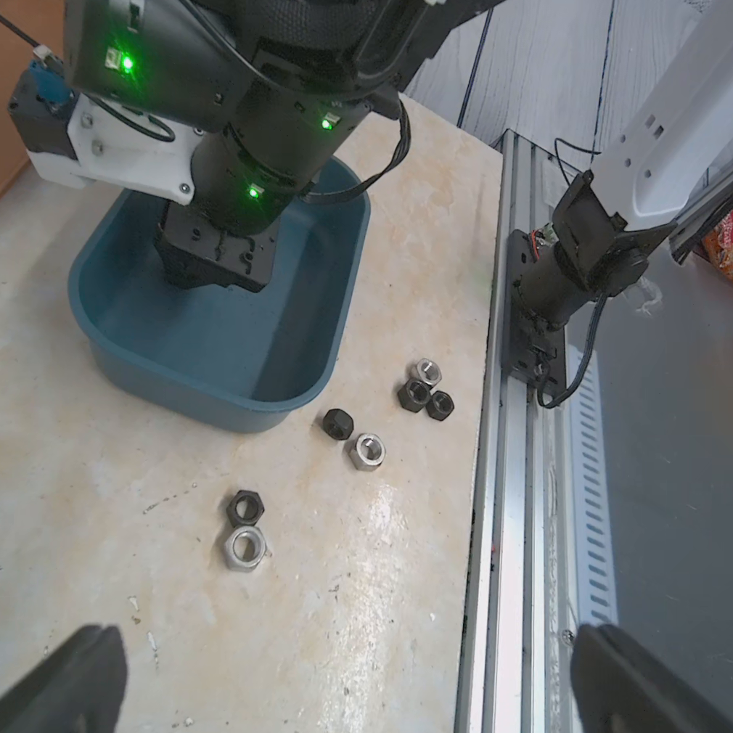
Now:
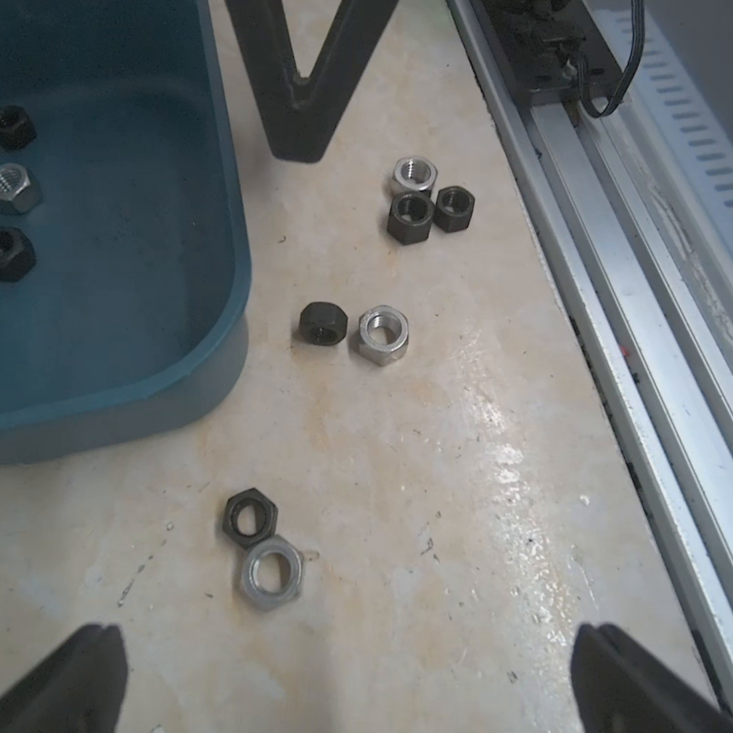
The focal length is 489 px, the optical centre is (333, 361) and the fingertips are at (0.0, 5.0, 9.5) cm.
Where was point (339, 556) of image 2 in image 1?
[283, 564]
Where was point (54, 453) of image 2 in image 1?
[148, 398]
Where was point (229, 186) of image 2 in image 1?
[340, 321]
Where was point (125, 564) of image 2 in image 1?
[157, 491]
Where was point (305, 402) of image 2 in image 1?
[304, 462]
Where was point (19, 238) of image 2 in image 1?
[195, 264]
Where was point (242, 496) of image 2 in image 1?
[247, 493]
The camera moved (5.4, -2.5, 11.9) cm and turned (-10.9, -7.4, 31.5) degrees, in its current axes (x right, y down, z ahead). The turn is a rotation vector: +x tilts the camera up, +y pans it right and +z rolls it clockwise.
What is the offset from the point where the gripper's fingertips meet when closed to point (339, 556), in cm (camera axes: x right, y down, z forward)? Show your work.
In image 1: (283, 564)
Lens distortion: small
Without the rotation = (283, 564) rotated by (10.9, 7.4, -31.5) degrees = (428, 447)
Parallax in y = 447 - 556 = -109 px
Pixels from centre = 447 - 361 = 86 px
Depth = (focal length × move down - pixels from centre × move ahead) / parallax = (489 × (-2.5) - 86 × 11.9) / (-109) = (-1222.5 - 1023.4) / (-109) = -2245.9 / (-109) = 20.6 cm
Right of the camera ≈ 0.3 cm
Down from the camera ≈ 7.7 cm
Offset = (right, down, depth) - fingertips = (0.3, 7.7, 20.6) - (0.0, 5.0, 9.5) = (0.3, 2.7, 11.1) cm
If I closed now, would that point be between the fingertips? no
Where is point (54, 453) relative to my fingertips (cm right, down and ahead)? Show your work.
In image 1: (148, 398)
Lens distortion: small
Without the rotation = (148, 398) rotated by (10.9, 7.4, -31.5) degrees = (236, 380)
Parallax in x = 236 - 54 = 182 px
Pixels from centre = 236 - 333 = -97 px
Depth = (focal length × move right - pixels from centre × move ahead) / parallax = (489 × 5.4 - (-97) × 11.9) / 182 = (2640.6 - (-1154.3)) / 182 = 3794.9 / 182 = 20.9 cm
Right of the camera ≈ -12.0 cm
Down from the camera ≈ 3.7 cm
Offset = (right, down, depth) - fingertips = (-12.0, 3.7, 20.9) - (0.0, 5.0, 9.5) = (-12.0, -1.3, 11.4) cm
If I closed now, would that point be between the fingertips? no
